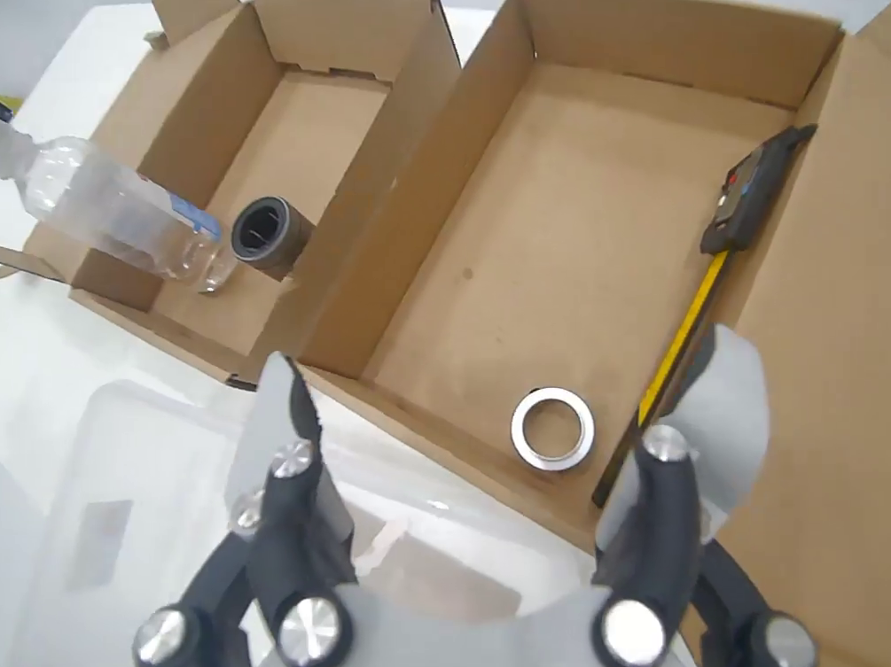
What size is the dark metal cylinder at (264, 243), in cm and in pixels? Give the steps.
Real size ~ 4.9 cm
Edges: (252, 266), (287, 202)
Size in the image = sqrt((287 - 252)**2 + (266 - 202)**2) = 73 px
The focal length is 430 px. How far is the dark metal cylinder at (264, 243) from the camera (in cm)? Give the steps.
Distance from the camera = focal length * real size / size in the image = 430 * 4.9 / 73 = 28.9 cm
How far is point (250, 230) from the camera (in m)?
0.30
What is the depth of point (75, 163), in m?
0.25
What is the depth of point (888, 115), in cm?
20.7
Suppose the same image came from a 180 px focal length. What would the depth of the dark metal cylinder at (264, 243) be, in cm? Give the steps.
Distance from the camera = focal length * real size / size in the image = 180 * 4.9 / 73 = 12.1 cm
